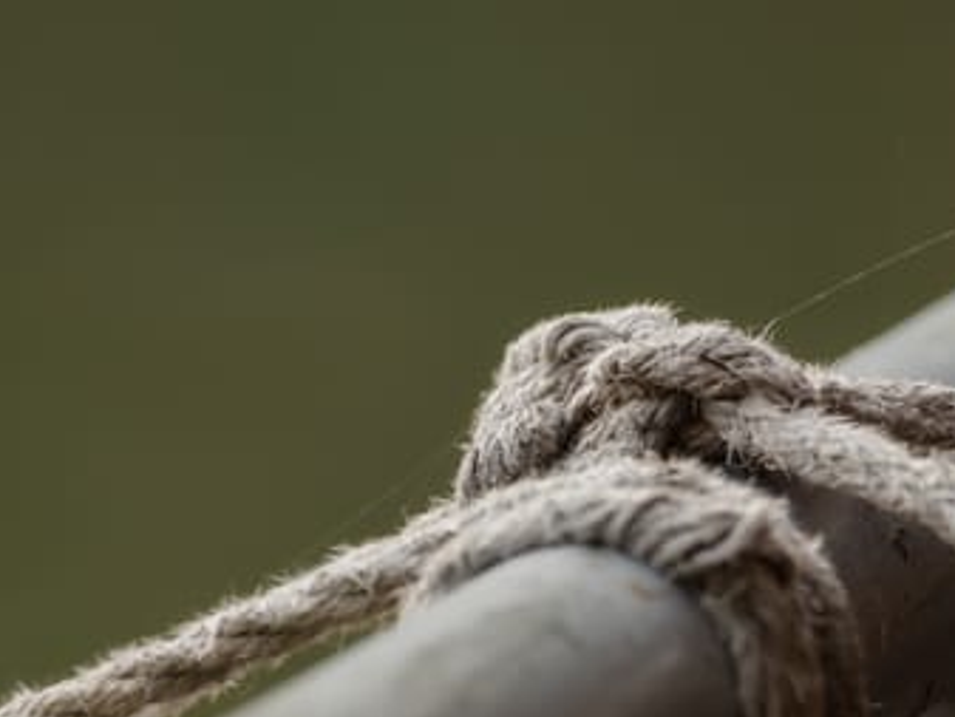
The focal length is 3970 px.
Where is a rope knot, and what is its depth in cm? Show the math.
Position in the image: (622, 392)
Endpoints: (474, 423), (811, 369)
Apparent size = √((811 − 474)² + (423 − 369)²) = 341 px
Actual size ≈ 3.8 cm
Distance = focal length × actual size / apparent size = 3970 × 3.8 / 341 = 44.2 cm
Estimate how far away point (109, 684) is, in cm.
42.4
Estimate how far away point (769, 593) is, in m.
0.397
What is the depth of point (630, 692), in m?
0.377
